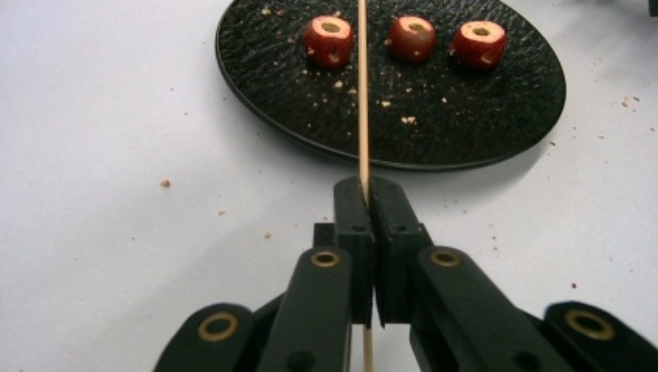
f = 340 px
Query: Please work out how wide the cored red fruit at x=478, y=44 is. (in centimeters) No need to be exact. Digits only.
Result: 3
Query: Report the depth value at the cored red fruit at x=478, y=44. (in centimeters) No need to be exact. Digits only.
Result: 20
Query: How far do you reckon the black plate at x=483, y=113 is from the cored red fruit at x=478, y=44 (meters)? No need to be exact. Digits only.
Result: 0.05
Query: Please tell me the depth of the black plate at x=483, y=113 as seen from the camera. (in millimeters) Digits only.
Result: 186
